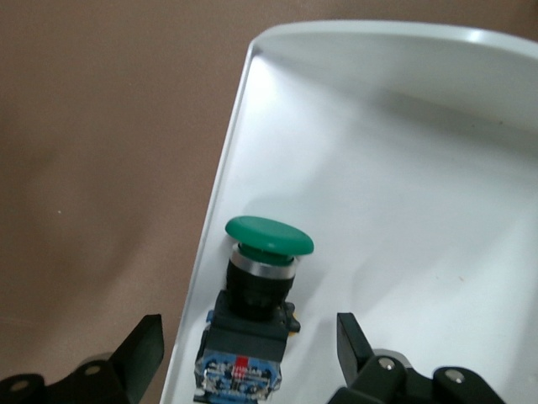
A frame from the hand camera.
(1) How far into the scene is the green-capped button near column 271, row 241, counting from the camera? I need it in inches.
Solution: ~5.3in
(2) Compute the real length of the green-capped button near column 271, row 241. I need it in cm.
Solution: ~3.8cm
